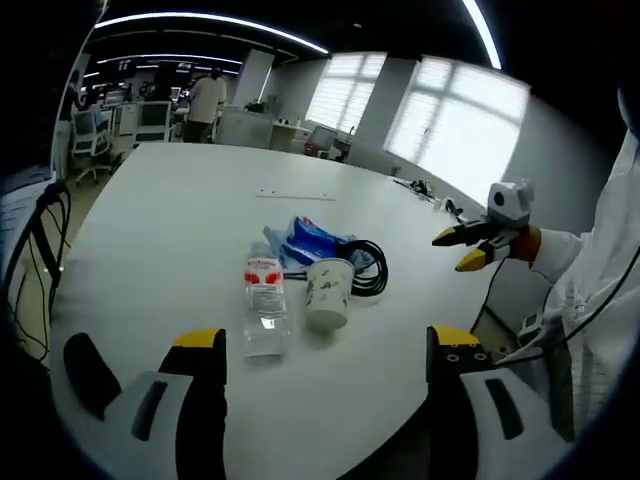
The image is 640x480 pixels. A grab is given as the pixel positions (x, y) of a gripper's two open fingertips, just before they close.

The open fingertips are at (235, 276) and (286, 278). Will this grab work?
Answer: Yes

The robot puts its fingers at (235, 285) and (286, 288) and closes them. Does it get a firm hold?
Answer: Yes

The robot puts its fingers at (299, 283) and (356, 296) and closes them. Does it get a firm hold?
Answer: Yes

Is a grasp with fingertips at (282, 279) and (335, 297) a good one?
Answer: No

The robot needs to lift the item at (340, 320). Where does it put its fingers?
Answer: [[300, 285], [354, 300]]

